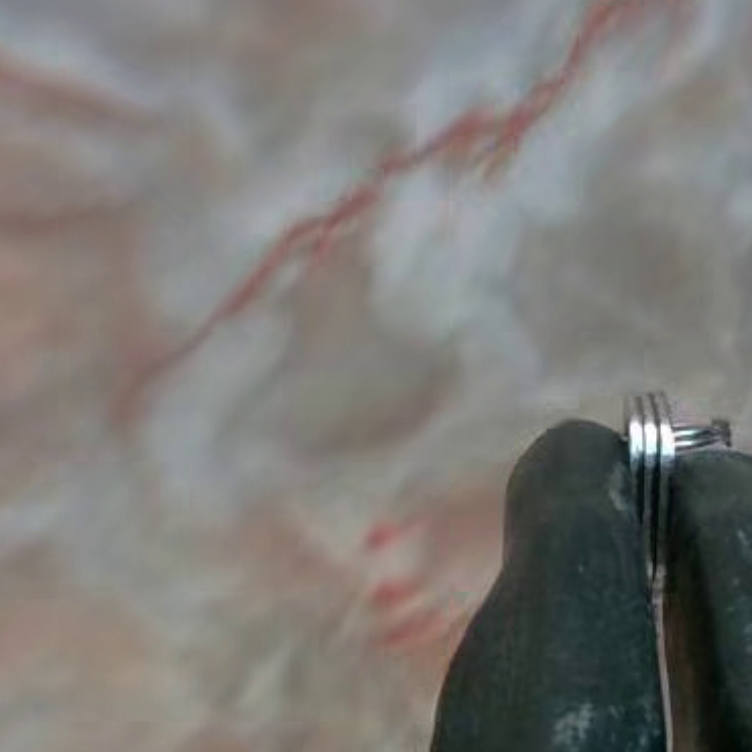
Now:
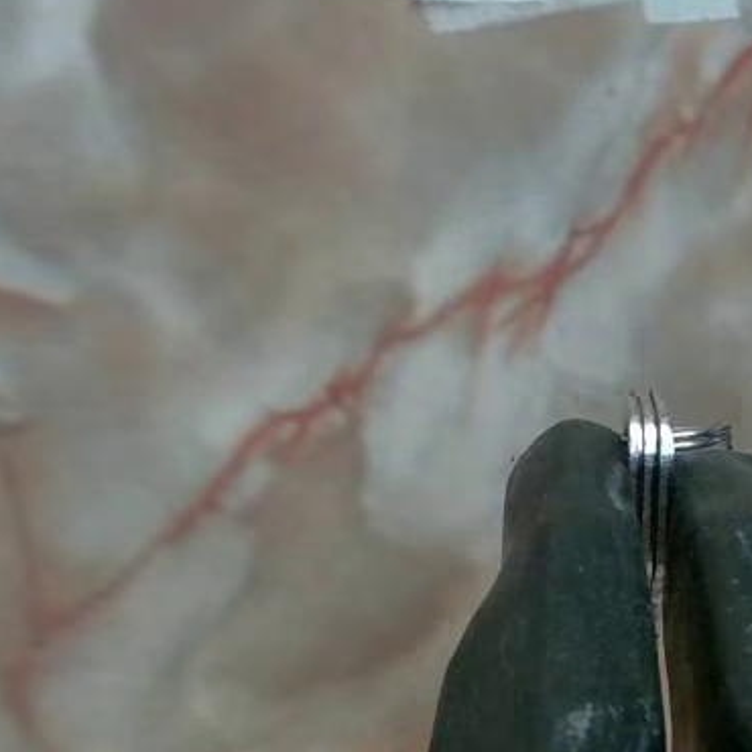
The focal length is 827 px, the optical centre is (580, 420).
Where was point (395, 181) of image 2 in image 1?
[391, 34]
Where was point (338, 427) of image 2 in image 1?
[350, 236]
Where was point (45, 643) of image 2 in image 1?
[140, 387]
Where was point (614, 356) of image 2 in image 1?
[568, 196]
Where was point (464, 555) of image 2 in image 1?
[452, 354]
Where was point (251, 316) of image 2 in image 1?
[285, 135]
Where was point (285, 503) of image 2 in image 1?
[313, 293]
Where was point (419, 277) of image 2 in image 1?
[410, 115]
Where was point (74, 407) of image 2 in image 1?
[159, 197]
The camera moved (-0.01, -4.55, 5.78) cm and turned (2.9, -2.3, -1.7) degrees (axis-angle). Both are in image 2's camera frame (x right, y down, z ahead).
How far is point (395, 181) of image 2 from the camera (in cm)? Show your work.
Same point in image 1: (391, 34)
Lens distortion: small
With the camera's turn undone = (391, 34) rotated by (-2.9, 2.3, 1.7) degrees = (440, 82)
Disparity in y = 82 - 181 = -99 px
Pixels from centre = 82 - 420 = -338 px
Depth = (focal length · move down - pixels from centre · move ahead) / disparity = (827 · (-4.55) - (-338) · 5.78) / (-99) = (-3762.85 - (-1953.64)) / (-99) = -1809.21 / (-99) = 18.3 cm
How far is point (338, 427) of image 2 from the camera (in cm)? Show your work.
Same point in image 1: (350, 236)
Lens distortion: small
With the camera's turn undone = (350, 236) rotated by (-2.9, 2.3, 1.7) degrees = (392, 275)
Disparity in y = 275 - 427 = -152 px
Pixels from centre = 275 - 420 = -145 px
Depth = (focal length · move down - pixels from centre · move ahead) / disparity = (827 · (-4.55) - (-145) · 5.78) / (-152) = (-3762.85 - (-838.1)) / (-152) = -2924.75 / (-152) = 19.2 cm
